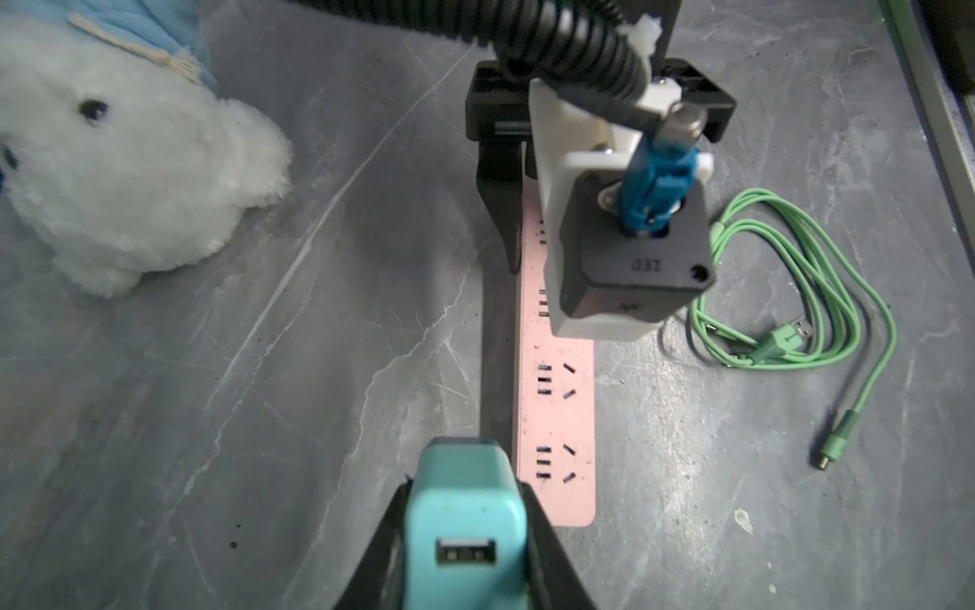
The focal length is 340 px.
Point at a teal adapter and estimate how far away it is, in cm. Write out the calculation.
Location: (465, 507)
Edge pixels: (405, 523), (526, 523)
Size in the image = 526 - 405 = 121 px
Actual size: about 2.5 cm
Depth = focal length * actual size / size in the image = 340 * 2.5 / 121 = 7.0 cm
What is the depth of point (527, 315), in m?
0.195
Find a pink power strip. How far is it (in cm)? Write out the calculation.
Location: (553, 367)
Edge pixels: (518, 352), (593, 351)
Size in the image = sqrt((593 - 518)^2 + (352 - 351)^2) = 75 px
Actual size: about 4.3 cm
Depth = focal length * actual size / size in the image = 340 * 4.3 / 75 = 19.5 cm
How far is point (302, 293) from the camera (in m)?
0.239
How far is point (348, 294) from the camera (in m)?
0.239
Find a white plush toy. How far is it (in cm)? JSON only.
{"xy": [137, 163], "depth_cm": 16.8}
